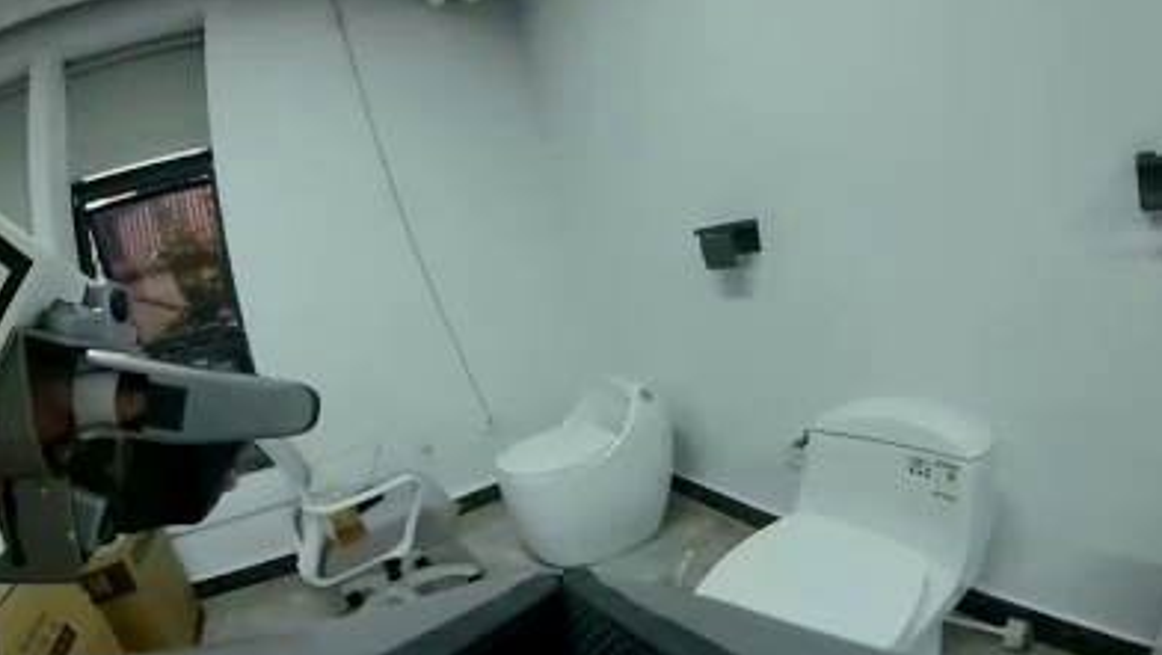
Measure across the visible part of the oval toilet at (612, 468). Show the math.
Physical size ≈ 67.6 cm
Opposite edges: (517, 536), (672, 426)
Apparent size = √((672 − 517)² + (536 − 426)²) = 190 px
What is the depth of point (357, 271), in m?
1.801
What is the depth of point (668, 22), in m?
1.302
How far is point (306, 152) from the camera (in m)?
1.663
